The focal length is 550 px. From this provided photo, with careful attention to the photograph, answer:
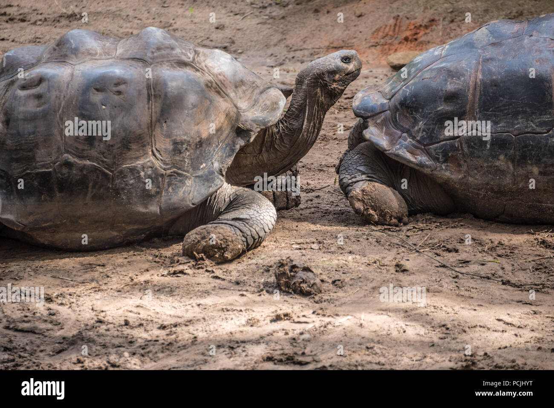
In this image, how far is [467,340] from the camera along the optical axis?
266 centimetres

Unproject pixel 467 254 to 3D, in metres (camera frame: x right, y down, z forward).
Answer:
(1.38, 0.37, 3.96)

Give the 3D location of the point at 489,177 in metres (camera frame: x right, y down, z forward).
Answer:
(1.72, -0.22, 4.42)

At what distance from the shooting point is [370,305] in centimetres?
309

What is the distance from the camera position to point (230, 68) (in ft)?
14.9

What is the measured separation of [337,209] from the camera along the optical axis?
525 centimetres

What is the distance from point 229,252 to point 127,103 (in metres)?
1.35

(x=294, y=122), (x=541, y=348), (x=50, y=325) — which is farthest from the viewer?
(x=294, y=122)

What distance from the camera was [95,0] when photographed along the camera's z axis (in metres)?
13.2

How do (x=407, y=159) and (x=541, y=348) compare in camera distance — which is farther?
(x=407, y=159)

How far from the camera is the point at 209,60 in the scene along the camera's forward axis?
4.47 meters

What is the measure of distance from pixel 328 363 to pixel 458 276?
5.02 feet

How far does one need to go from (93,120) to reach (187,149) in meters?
0.71

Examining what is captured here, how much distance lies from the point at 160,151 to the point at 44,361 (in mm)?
1823

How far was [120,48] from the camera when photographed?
441cm

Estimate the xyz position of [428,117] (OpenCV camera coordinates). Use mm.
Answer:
(1274, -722, 4574)

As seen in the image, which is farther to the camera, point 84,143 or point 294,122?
point 294,122

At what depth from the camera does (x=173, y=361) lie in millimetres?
2566

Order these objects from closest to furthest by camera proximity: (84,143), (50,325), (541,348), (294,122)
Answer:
(541,348)
(50,325)
(84,143)
(294,122)

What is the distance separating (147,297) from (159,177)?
1.03m

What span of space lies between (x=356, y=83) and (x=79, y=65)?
5.35 meters

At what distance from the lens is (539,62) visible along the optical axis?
14.4 feet

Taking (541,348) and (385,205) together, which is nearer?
(541,348)
